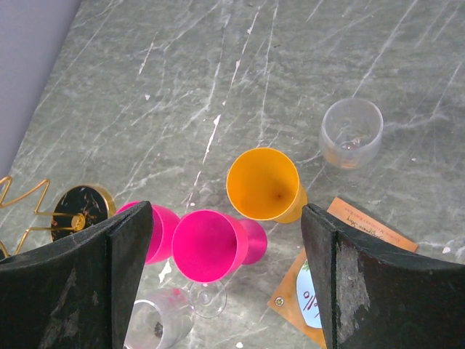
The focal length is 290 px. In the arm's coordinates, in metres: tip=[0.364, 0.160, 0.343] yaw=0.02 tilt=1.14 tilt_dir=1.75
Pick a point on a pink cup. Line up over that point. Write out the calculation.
Pink cup: pixel (213, 243)
Going straight down, the gripper lands at: (303, 227)
Gap right in the picture ~ -0.116 m
Gap up in the picture ~ -0.024 m
Picture right, in the arm's axes = (cos(yaw), sin(yaw)) = (cos(0.02), sin(0.02)) = (1.000, 0.020)
Picture up, in the arm's axes = (-sin(yaw), cos(yaw)) = (-0.020, 1.000)
Move = gap right * picture right + gap up * picture up = -0.116 * (1.000, 0.020) + (-0.024) * (-0.020, 1.000) = (-0.116, -0.026) m
New position = tip + move = (0.364, 0.160) + (-0.116, -0.026) = (0.248, 0.134) m
Length of the move = sqrt((-0.116)**2 + (-0.026)**2) = 0.119 m
Lined up to begin with (within 0.02 m)? 0.119 >= 0.02, so no
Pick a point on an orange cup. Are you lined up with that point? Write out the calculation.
Orange cup: pixel (265, 189)
Going straight down, the gripper lands at: (303, 227)
Gap right in the picture ~ -0.043 m
Gap up in the picture ~ 0.052 m
Picture right, in the arm's axes = (cos(yaw), sin(yaw)) = (cos(0.02), sin(0.02)) = (1.000, 0.020)
Picture up, in the arm's axes = (-sin(yaw), cos(yaw)) = (-0.020, 1.000)
Move = gap right * picture right + gap up * picture up = -0.043 * (1.000, 0.020) + 0.052 * (-0.020, 1.000) = (-0.044, 0.051) m
New position = tip + move = (0.364, 0.160) + (-0.044, 0.051) = (0.320, 0.211) m
Length of the move = sqrt((-0.044)**2 + 0.051**2) = 0.067 m
Lined up (within 0.02 m)? 0.067 >= 0.02, so no
